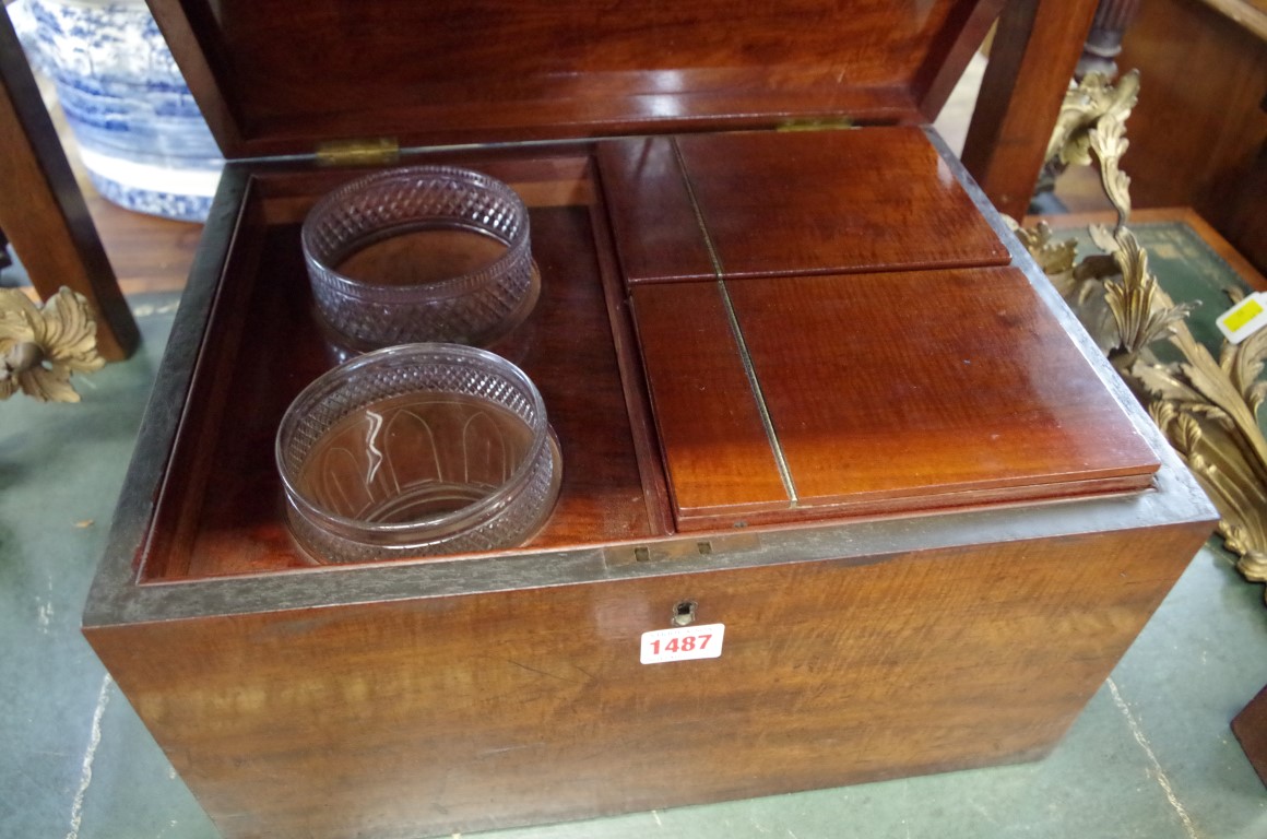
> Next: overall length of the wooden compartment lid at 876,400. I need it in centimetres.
Approximately 19.8 cm
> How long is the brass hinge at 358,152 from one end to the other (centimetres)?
Approximately 4.2 cm
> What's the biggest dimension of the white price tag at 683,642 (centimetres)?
Approximately 3.3 cm
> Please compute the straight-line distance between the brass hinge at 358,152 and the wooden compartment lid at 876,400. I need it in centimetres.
Approximately 29.9 cm
